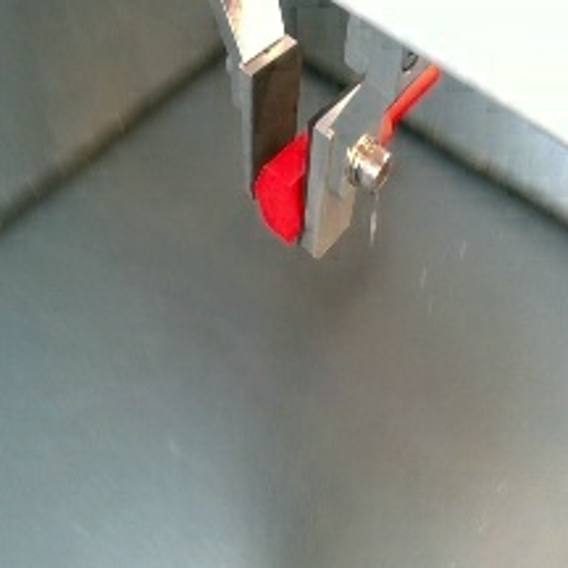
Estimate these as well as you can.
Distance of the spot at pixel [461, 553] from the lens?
0.141 metres
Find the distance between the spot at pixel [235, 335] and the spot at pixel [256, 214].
0.055 metres
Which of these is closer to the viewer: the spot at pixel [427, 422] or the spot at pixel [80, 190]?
the spot at pixel [427, 422]
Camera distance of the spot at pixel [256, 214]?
0.210 metres
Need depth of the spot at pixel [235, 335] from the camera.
0.177 metres
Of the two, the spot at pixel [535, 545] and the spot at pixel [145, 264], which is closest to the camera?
the spot at pixel [535, 545]
